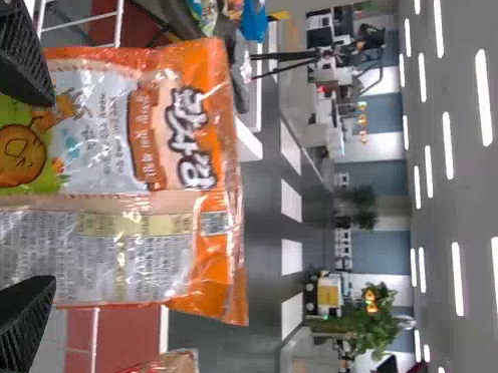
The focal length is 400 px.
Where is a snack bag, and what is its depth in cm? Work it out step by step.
Position in the image: (105, 191)
Edges: (63, 48), (63, 305)
Size in pixels = 305 - 48 = 257 px
Real size ~ 12.9 cm
Distance from the camera = focal length * real size / size in pixels = 400 * 12.9 / 257 = 20.1 cm
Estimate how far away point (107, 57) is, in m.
0.205
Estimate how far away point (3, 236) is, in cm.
18.5
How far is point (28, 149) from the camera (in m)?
0.186
